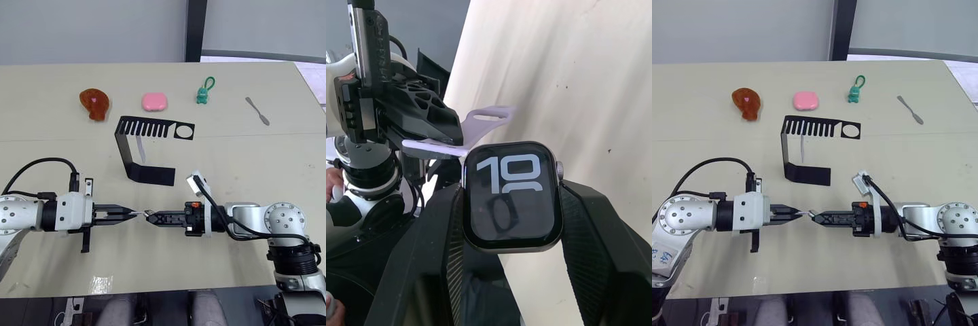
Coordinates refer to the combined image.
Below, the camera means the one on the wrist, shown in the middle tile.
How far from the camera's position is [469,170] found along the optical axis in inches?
3.99

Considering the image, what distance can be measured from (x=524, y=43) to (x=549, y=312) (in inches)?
10.21

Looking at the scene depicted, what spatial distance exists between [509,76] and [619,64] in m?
0.166

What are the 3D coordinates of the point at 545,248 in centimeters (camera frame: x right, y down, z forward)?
(1.8, 2.7, 8.7)

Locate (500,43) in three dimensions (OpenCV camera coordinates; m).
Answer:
(0.016, -0.162, 0.363)

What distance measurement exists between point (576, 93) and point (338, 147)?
0.846ft

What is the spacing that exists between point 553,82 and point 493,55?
0.182 m

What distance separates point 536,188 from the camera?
9.4 centimetres

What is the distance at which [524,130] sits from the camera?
25.7 centimetres

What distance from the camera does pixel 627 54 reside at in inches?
6.32

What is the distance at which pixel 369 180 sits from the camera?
32.9 centimetres

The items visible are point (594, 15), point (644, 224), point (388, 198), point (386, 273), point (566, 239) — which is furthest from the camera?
point (388, 198)

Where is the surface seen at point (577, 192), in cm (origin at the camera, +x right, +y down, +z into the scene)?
(2.7, 0.9, 8.3)

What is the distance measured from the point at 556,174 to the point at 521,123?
175mm

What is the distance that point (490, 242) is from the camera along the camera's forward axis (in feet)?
0.288

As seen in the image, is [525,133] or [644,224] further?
[525,133]

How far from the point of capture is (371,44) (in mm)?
149

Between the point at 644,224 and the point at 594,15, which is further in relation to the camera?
the point at 594,15

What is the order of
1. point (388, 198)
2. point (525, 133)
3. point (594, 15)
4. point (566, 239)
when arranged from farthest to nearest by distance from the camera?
point (388, 198)
point (525, 133)
point (594, 15)
point (566, 239)

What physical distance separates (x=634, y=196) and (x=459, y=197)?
97mm

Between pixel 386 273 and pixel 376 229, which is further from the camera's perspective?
pixel 376 229

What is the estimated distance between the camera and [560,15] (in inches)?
9.35

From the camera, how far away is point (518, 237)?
0.288 feet
